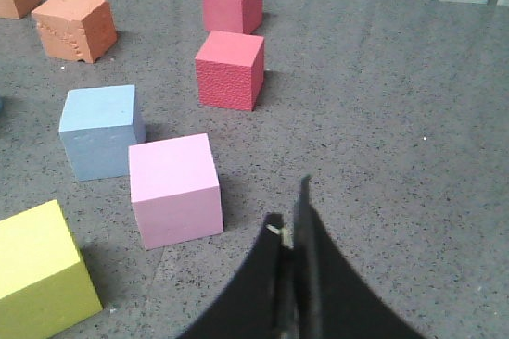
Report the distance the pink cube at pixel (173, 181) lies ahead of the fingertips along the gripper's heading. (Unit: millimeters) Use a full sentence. Projected onto the approach axis, the distance from the fingertips to the pink cube at pixel (173, 181) comes to 204mm.
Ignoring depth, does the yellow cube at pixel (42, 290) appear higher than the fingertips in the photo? No.
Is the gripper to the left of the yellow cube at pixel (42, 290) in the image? No
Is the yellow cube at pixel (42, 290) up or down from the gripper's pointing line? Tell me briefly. The gripper should go down.
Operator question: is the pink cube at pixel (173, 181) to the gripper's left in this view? Yes
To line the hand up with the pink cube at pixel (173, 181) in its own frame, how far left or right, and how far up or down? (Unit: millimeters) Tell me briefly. The gripper should go 86mm left and 89mm down.
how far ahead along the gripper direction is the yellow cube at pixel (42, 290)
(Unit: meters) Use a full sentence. The remaining forward travel before the fingers are even with the yellow cube at pixel (42, 290) is 0.127m.
